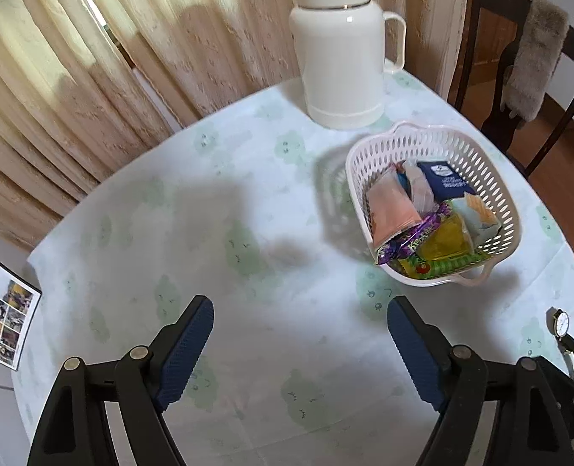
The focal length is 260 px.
[INFO] point (95, 207) camera depth: 39.7 cm
[INFO] point (220, 253) distance to camera: 31.4 cm
[INFO] true distance point (372, 305) to point (184, 90): 77.4 cm
[INFO] farther target (point (184, 90), point (372, 305)): Point (184, 90)
[INFO] point (228, 178)/point (315, 228) farther from lens: Point (228, 178)
[INFO] distance from camera to point (475, 302): 21.8 cm
[INFO] point (315, 228) to point (95, 207) straight line: 41.1 cm
